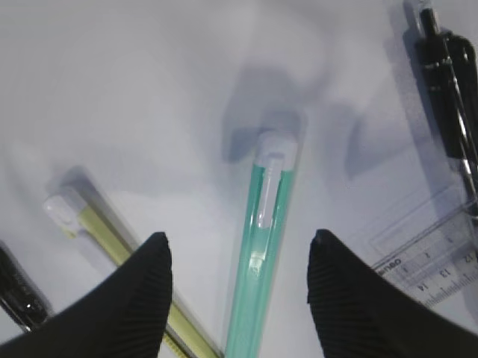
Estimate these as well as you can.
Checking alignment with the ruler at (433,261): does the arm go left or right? Right.
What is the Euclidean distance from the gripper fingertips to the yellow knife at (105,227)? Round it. 7 centimeters.
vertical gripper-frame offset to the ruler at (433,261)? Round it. 2 centimeters down.
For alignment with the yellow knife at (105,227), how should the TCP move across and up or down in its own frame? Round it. 6 centimeters left; 2 centimeters down.
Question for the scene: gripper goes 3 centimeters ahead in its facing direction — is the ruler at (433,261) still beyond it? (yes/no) No.
